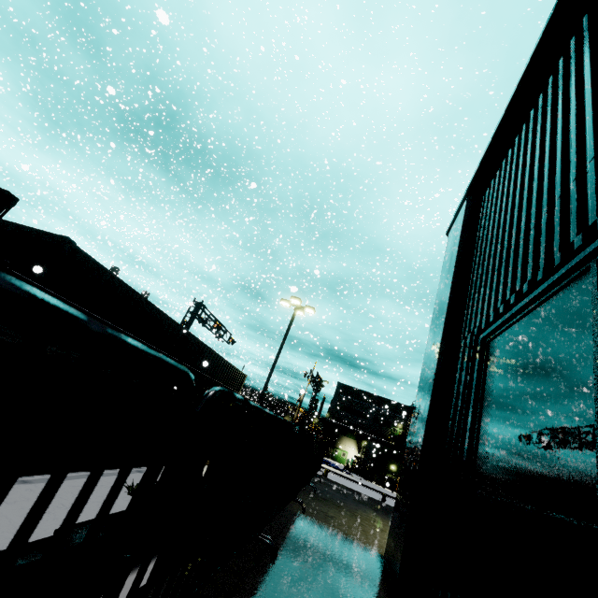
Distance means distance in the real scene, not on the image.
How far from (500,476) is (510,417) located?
0.43 metres

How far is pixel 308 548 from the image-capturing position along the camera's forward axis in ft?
9.55

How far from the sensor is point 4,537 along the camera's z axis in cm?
391

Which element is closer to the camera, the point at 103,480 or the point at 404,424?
the point at 103,480

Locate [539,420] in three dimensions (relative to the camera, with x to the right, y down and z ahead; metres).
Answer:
(1.55, 0.78, 1.92)

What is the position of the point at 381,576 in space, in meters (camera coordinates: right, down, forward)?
(0.81, 2.72, 2.93)

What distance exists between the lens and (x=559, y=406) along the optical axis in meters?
1.77

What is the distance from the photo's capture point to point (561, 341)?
193 cm

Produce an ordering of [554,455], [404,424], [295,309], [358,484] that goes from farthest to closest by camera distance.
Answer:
[404,424] > [358,484] > [295,309] > [554,455]

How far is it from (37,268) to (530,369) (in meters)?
7.21

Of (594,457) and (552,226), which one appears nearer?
(594,457)

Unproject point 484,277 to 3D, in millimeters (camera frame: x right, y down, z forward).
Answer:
(2124, -251, 3424)

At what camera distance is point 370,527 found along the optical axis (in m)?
4.91

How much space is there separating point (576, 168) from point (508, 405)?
1.79 meters

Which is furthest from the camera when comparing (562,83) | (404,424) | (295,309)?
(404,424)

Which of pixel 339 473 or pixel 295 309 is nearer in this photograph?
pixel 295 309

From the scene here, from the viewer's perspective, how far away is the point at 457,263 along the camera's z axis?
4145mm

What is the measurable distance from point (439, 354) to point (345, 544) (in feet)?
8.15

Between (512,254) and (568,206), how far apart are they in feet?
2.60

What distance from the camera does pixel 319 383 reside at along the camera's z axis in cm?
3628

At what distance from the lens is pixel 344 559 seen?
3.00 meters

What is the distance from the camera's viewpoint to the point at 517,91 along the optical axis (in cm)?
329

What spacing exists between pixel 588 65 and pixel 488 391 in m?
2.76
